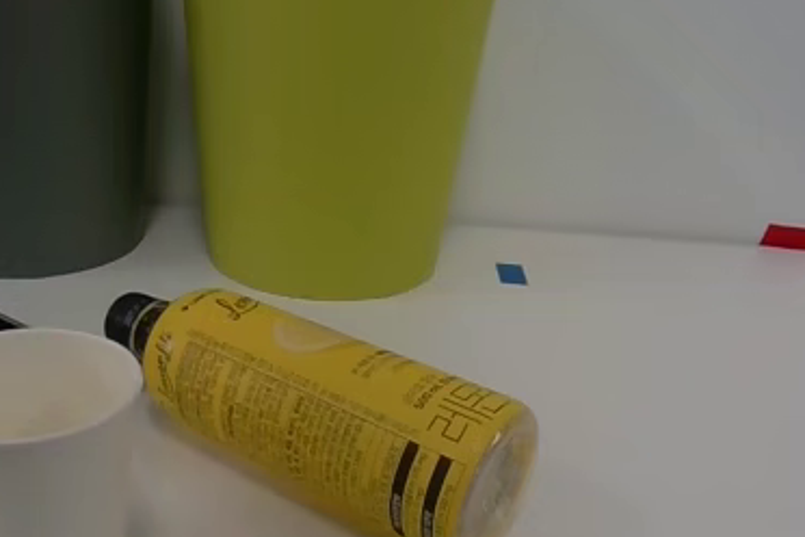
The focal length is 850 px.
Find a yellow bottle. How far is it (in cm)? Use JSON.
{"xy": [427, 466], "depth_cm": 28.9}
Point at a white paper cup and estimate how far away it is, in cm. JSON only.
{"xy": [27, 466], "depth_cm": 23.4}
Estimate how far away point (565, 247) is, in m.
0.65
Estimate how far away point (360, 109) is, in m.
0.47
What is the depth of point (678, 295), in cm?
58.3
